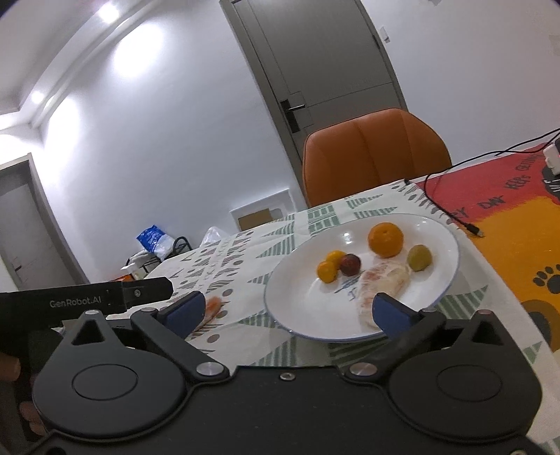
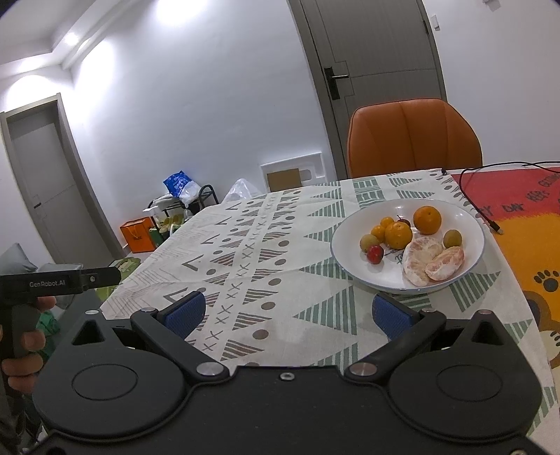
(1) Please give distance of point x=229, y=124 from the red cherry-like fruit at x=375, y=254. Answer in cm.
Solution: 177.4 cm.
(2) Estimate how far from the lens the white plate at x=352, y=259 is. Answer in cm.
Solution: 33.1 cm.
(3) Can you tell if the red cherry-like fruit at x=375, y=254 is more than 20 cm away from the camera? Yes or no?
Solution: Yes.
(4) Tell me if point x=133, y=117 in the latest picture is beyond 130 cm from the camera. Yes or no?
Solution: Yes.
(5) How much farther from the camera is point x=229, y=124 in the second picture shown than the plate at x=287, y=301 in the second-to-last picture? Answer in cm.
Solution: 152.9 cm.
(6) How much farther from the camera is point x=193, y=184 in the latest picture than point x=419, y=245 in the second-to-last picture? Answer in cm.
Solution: 179.6 cm.
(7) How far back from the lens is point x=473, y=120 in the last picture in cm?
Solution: 108.3 cm.
